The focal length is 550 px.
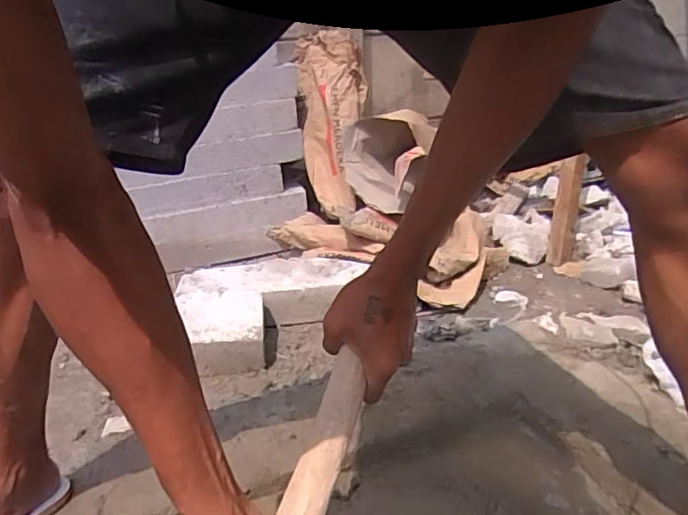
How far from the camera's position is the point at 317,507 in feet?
1.476

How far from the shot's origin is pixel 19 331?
0.597 meters

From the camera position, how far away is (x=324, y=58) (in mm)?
1700

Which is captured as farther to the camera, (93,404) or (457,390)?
(93,404)

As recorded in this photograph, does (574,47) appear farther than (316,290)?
No

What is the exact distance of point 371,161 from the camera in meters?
1.674

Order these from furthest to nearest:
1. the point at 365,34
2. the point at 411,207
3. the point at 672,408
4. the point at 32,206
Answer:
the point at 365,34
the point at 672,408
the point at 411,207
the point at 32,206

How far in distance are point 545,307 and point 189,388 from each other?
3.783 ft

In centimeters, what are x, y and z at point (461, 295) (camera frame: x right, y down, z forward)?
(29.6, 9.6, 141.0)

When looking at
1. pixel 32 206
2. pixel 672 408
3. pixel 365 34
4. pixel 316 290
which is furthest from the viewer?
pixel 365 34

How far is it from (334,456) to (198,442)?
12.7 centimetres

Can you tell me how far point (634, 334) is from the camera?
3.842ft

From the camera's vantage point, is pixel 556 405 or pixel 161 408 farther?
pixel 556 405

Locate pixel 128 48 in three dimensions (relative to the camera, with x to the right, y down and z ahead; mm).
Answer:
(-203, -197, 511)

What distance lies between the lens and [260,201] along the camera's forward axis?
172.3 centimetres

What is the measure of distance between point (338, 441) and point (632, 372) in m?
0.827

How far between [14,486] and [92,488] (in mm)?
115

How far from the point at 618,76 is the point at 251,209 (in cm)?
134.8

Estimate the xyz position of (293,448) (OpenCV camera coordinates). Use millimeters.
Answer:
(-79, 300, 863)

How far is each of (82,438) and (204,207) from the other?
0.829 m

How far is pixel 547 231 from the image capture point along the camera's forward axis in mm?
1604

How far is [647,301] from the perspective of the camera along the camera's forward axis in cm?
56.2

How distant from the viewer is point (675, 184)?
1.555 ft
